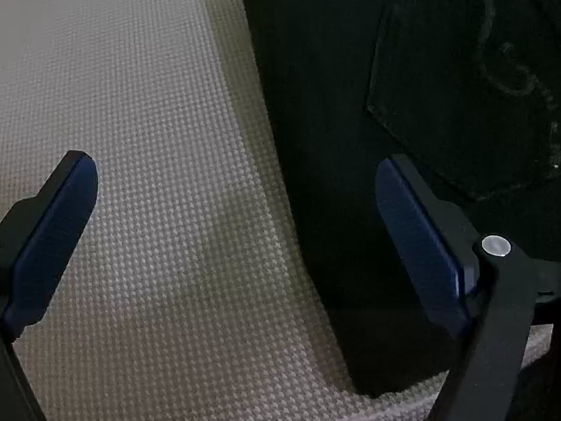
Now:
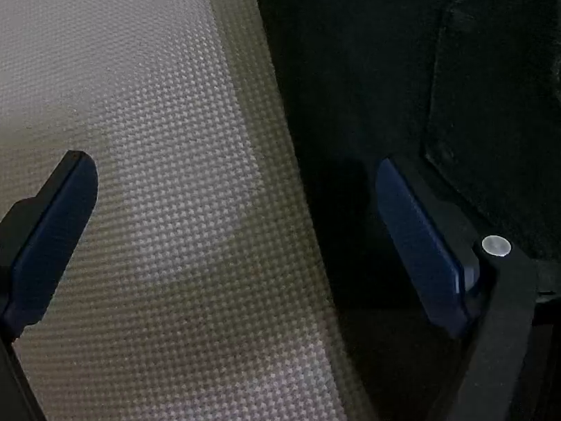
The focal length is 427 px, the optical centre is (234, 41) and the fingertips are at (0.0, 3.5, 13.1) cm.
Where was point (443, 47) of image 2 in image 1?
[384, 33]
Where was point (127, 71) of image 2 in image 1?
[129, 77]
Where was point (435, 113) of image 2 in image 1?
[378, 80]
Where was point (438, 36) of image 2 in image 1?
[379, 25]
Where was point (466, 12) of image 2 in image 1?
[404, 8]
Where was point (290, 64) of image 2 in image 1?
[269, 62]
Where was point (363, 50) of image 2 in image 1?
[322, 36]
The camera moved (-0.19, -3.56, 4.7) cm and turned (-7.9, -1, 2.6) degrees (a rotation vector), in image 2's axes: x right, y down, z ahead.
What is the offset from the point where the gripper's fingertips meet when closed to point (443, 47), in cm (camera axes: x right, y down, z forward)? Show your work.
Match in image 1: (384, 33)
Lens distortion: significant, but it mostly cancels in the depth
Corrected for the turn = (384, 33) rotated by (7.9, 1, -2.6) degrees = (393, -34)
Shift in y = -34 − 47 = -81 px
Pixels from centre = -34 − 41 = -75 px
Depth = (focal length × move down − pixels from centre × move ahead) / shift = (427 × (-3.56) − (-75) × 4.7) / (-81) = (-1520.12 − (-352.5)) / (-81) = -1167.62 / (-81) = 14.4 cm
Right of the camera ≈ 7.7 cm
Down from the camera ≈ 0.2 cm
Offset = (right, down, depth) − fingertips = (7.7, 0.2, 14.4) − (0.0, 3.5, 13.1) = (7.7, -3.3, 1.3) cm
Between the fingers? no
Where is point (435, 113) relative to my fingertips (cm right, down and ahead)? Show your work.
Match in image 1: (378, 80)
Lens distortion: significant, but it mostly cancels in the depth
Corrected for the turn = (378, 80) rotated by (7.9, 1, -2.6) degrees = (386, 14)
Shift in y = 14 − 113 = -99 px
Pixels from centre = 14 − 41 = -27 px
Depth = (focal length × move down − pixels from centre × move ahead) / shift = (427 × (-3.56) − (-27) × 4.7) / (-99) = (-1520.12 − (-126.9)) / (-99) = -1393.22 / (-99) = 14.1 cm
Right of the camera ≈ 7.3 cm
Down from the camera ≈ 2.6 cm
Offset = (right, down, depth) − fingertips = (7.3, 2.6, 14.1) − (0.0, 3.5, 13.1) = (7.3, -0.9, 1.0) cm
Between the fingers? no
